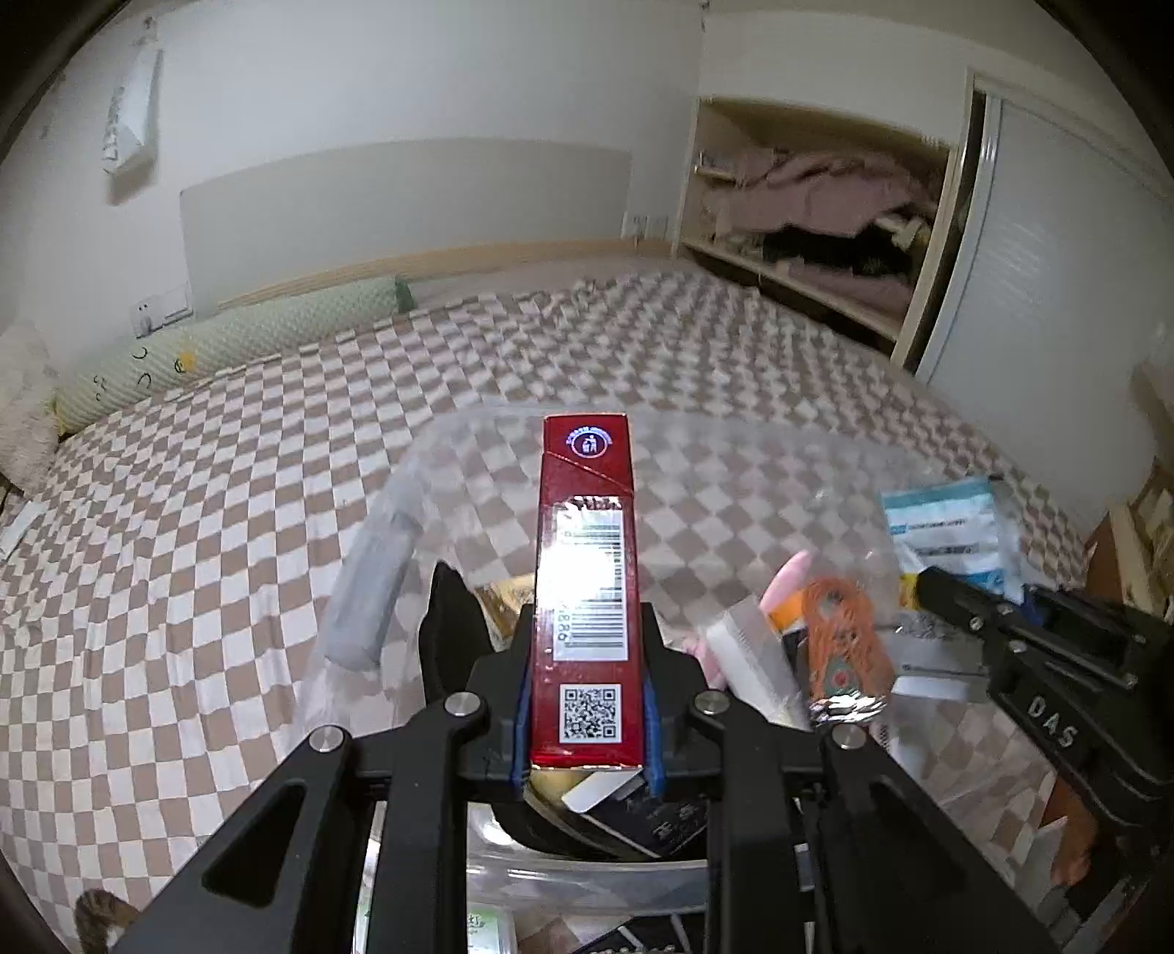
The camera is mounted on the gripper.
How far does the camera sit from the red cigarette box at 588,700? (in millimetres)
Roughly 83 millimetres from the viewpoint.
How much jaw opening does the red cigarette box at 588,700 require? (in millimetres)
That'd be about 22 millimetres.
